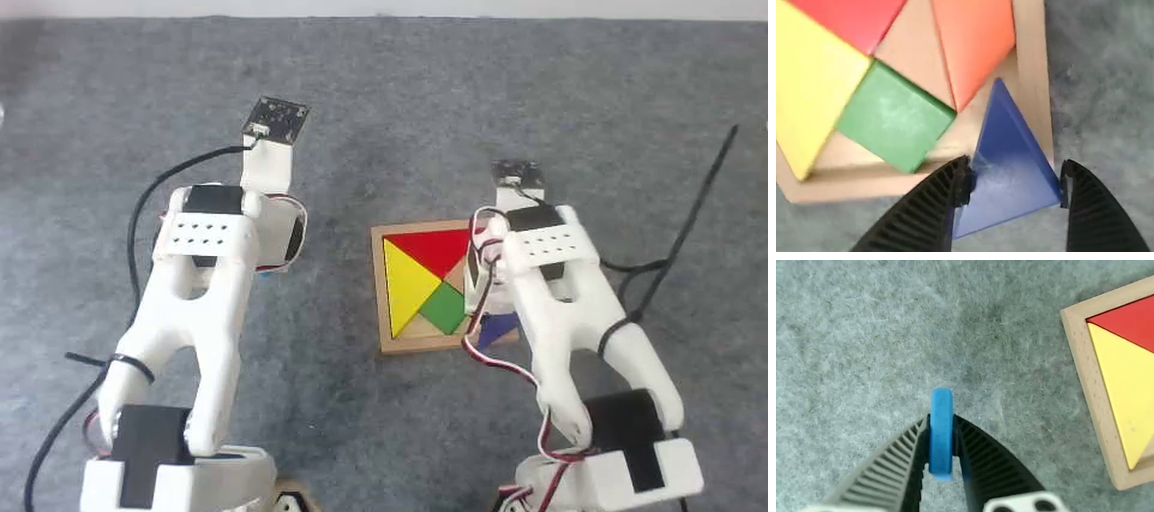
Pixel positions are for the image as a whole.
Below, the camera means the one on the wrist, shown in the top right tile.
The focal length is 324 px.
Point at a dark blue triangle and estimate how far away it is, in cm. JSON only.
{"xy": [1006, 168], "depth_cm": 11.9}
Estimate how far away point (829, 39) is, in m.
0.117
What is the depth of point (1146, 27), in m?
0.122
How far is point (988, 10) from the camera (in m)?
0.114
